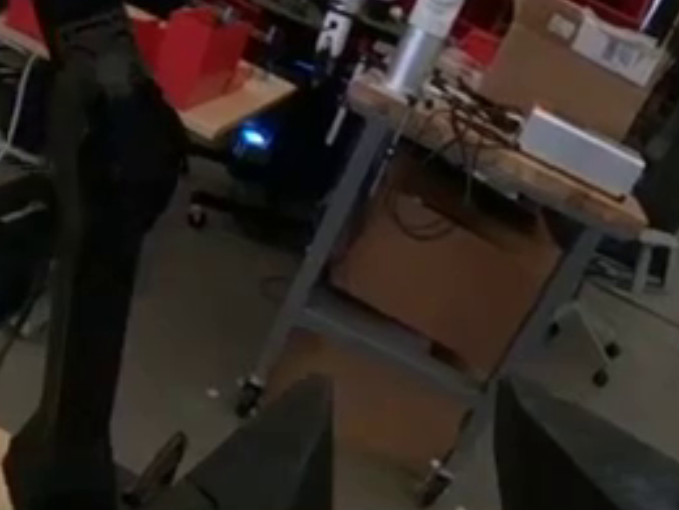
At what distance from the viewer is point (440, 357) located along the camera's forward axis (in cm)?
236.3

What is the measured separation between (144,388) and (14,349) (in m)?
0.356

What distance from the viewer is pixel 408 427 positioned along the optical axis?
7.915 feet

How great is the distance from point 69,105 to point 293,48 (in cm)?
265.8

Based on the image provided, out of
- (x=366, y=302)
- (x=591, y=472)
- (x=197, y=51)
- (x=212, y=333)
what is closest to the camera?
(x=591, y=472)

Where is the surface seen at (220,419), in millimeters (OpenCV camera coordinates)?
(-324, 450, 2309)

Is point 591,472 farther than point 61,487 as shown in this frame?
No

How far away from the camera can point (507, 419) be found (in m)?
0.099

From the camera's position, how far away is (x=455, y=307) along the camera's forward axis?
223.6 centimetres

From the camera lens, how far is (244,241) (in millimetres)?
3331

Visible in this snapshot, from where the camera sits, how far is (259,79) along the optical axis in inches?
98.64

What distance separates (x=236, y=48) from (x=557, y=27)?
863mm

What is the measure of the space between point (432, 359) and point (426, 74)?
2.485ft

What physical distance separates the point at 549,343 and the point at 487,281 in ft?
5.561

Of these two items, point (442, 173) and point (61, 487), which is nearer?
point (61, 487)

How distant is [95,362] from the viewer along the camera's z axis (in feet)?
1.640

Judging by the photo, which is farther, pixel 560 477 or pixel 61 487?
pixel 61 487

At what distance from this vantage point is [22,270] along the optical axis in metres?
2.337

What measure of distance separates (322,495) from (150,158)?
346mm

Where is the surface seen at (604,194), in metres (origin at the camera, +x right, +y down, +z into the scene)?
(0.640, -0.144, 2.036)

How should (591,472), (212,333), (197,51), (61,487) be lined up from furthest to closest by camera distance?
1. (212,333)
2. (197,51)
3. (61,487)
4. (591,472)

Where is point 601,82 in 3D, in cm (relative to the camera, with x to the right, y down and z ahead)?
(70.8, -46.4, 227.7)

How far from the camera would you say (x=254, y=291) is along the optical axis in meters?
3.020
